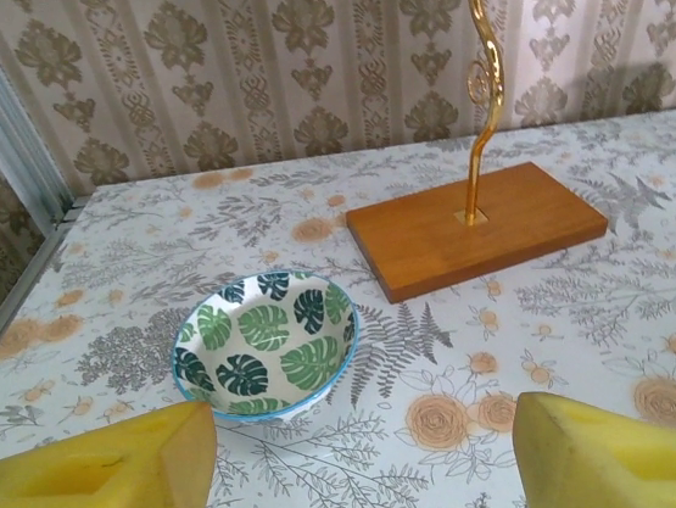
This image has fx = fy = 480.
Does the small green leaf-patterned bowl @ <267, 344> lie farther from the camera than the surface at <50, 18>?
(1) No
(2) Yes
(1) No
